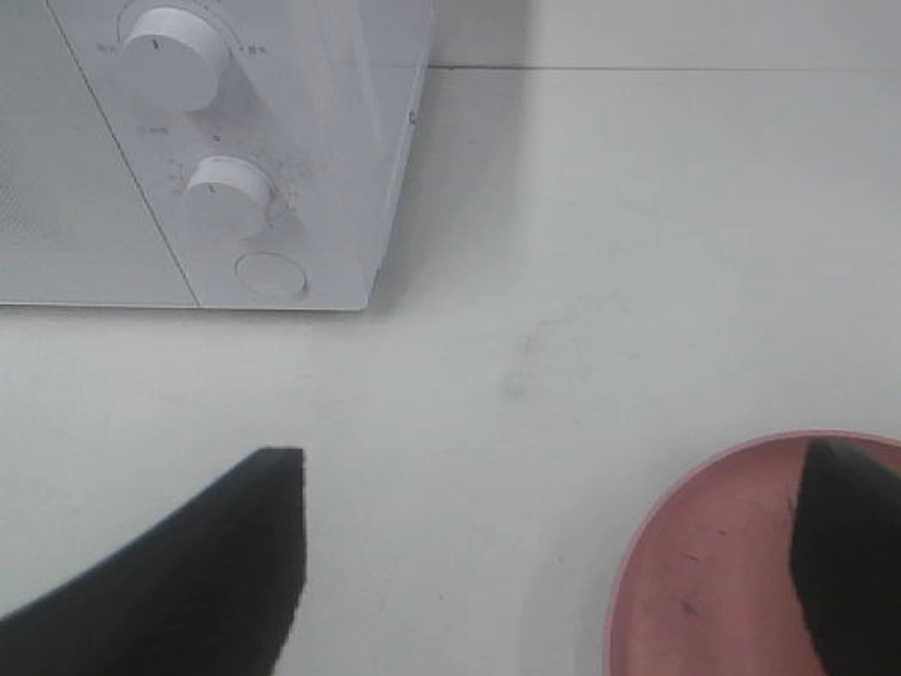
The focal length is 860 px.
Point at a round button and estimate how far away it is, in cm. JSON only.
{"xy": [174, 54], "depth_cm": 32.8}
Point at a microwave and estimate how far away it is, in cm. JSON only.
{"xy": [212, 62], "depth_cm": 33.3}
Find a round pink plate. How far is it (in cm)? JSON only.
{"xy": [709, 647], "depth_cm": 36.1}
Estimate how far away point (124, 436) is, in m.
0.437
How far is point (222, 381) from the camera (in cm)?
45.8
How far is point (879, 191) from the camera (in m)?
0.545
